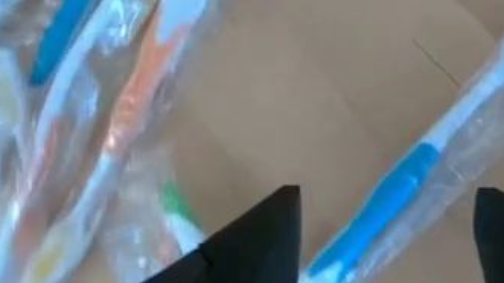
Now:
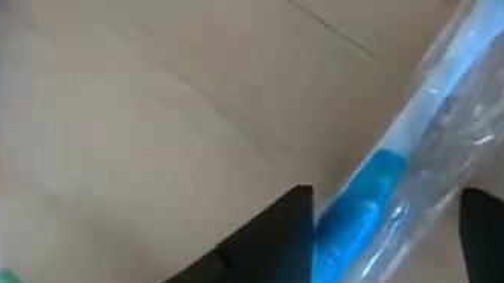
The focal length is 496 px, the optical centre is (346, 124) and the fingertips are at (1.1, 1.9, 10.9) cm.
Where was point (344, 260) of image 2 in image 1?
[390, 214]
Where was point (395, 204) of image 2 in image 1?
[430, 181]
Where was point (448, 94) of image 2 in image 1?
[472, 112]
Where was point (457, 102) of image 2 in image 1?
[480, 118]
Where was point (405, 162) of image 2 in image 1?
[439, 153]
